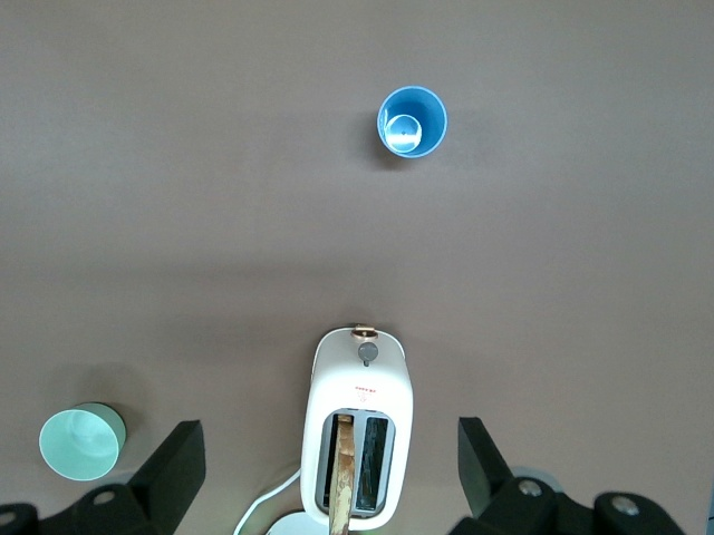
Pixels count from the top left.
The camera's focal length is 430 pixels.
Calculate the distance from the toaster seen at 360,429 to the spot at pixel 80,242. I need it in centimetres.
49.7
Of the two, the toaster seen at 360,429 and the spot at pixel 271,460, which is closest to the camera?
toaster seen at 360,429
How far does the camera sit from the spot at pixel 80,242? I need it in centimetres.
64.4
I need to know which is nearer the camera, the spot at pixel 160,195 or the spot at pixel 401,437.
spot at pixel 401,437
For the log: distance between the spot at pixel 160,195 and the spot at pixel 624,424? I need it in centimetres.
80.8
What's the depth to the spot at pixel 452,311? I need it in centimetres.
65.9
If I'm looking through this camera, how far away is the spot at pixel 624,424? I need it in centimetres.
69.2
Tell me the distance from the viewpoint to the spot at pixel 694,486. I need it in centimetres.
71.2
